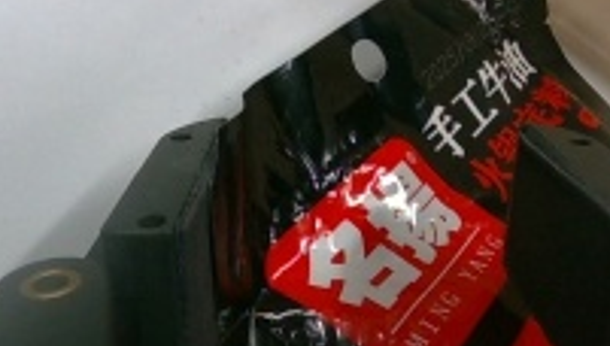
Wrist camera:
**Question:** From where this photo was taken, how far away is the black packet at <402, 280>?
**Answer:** around 10.3 cm

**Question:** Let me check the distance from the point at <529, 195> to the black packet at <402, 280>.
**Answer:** around 2.5 cm

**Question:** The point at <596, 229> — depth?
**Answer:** around 7.5 cm

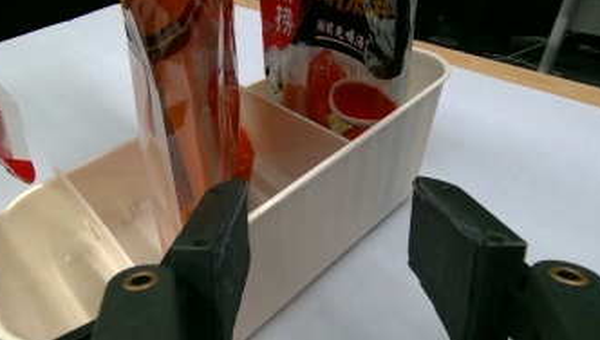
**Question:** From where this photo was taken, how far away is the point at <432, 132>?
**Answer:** around 32.5 cm

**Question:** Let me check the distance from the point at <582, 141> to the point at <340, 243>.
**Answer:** around 22.6 cm

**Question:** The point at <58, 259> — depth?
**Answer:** around 23.0 cm

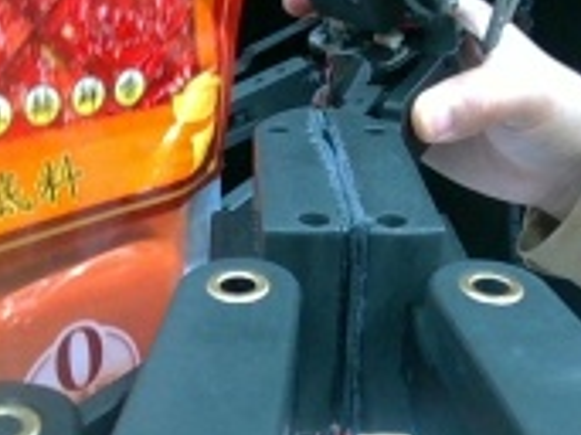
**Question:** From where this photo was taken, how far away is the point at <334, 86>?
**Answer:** around 29.7 cm

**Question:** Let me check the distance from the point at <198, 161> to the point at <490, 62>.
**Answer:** around 14.3 cm

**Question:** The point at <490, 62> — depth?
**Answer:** around 28.7 cm

